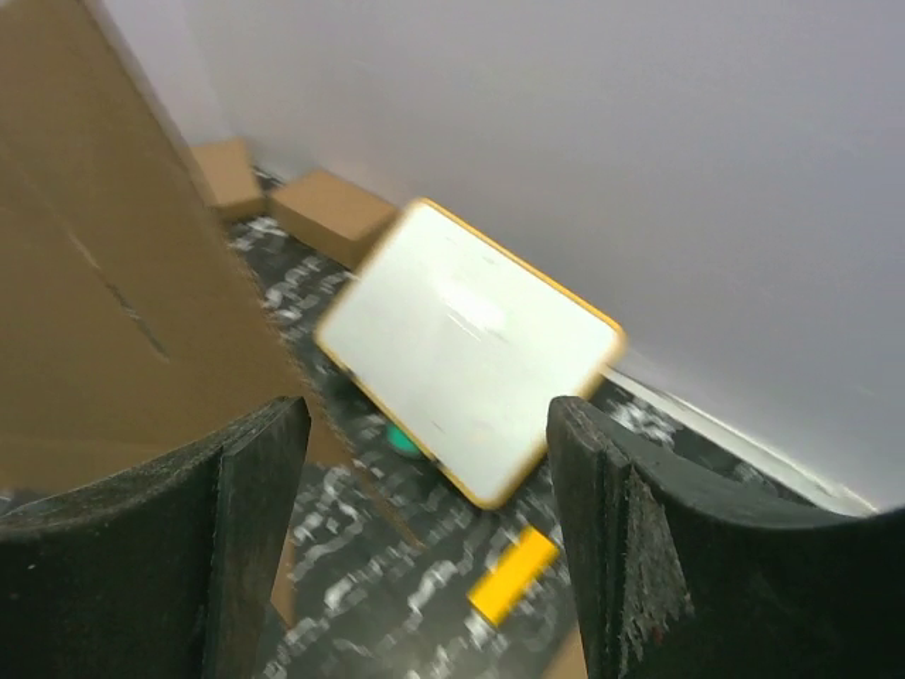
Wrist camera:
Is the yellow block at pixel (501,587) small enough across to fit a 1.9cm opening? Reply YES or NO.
NO
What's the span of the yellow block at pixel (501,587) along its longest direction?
8.6cm
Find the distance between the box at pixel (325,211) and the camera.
78.7cm
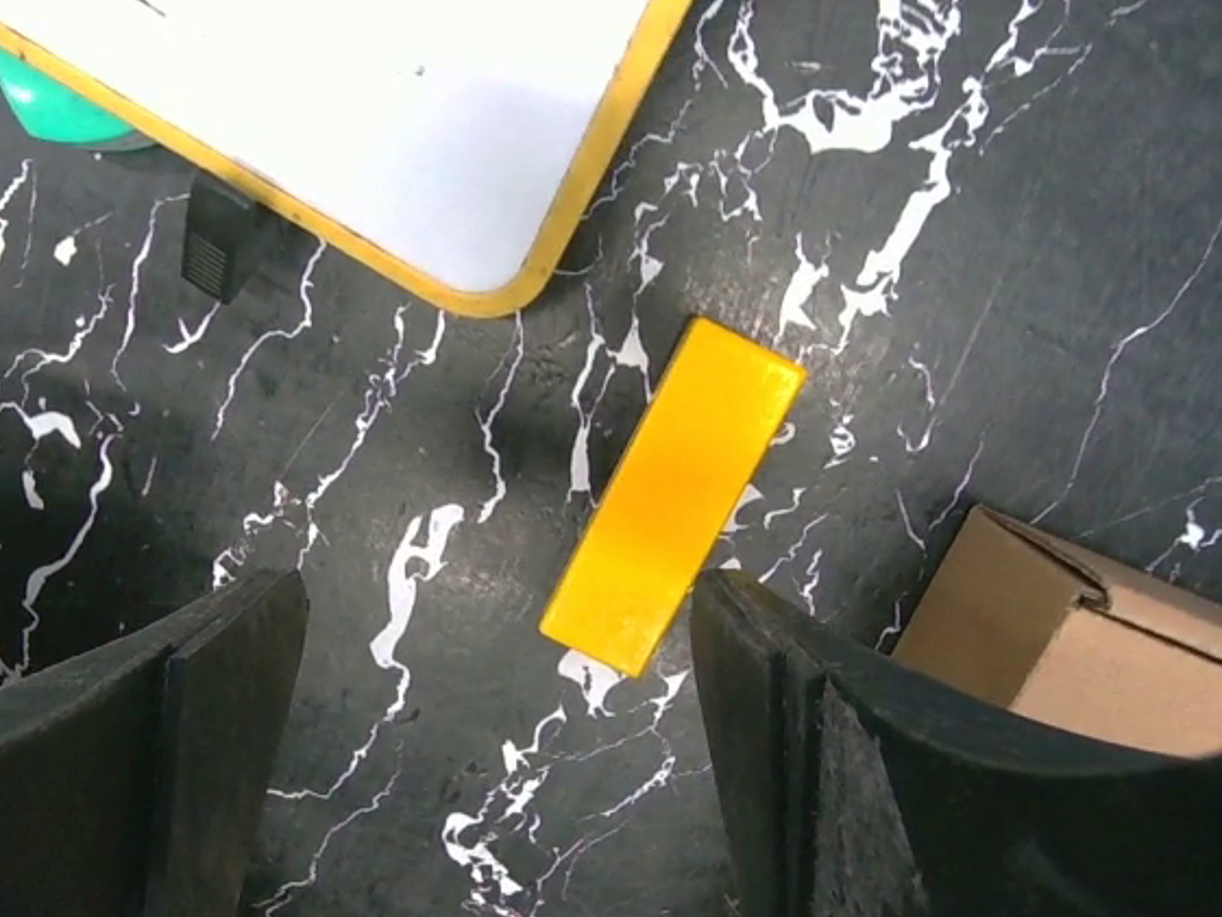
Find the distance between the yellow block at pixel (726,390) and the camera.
19.9cm
